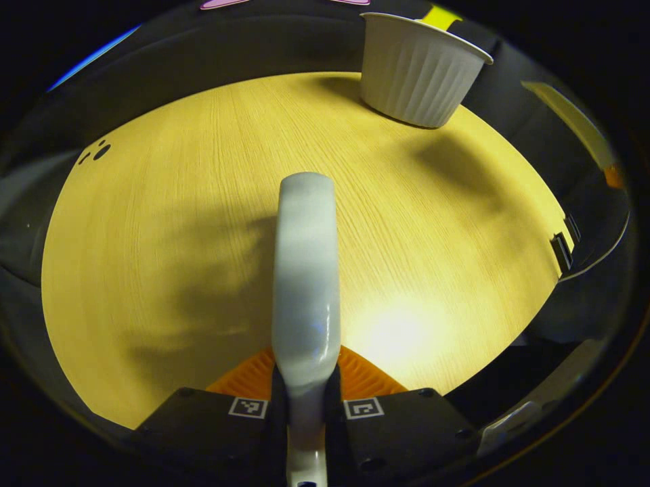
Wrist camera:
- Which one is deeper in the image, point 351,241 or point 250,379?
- Point 351,241
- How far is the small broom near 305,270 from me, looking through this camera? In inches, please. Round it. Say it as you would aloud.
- Four inches
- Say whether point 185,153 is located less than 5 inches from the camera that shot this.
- No
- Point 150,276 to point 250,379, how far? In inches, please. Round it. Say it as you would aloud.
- Six inches
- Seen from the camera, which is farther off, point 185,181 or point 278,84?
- Point 278,84
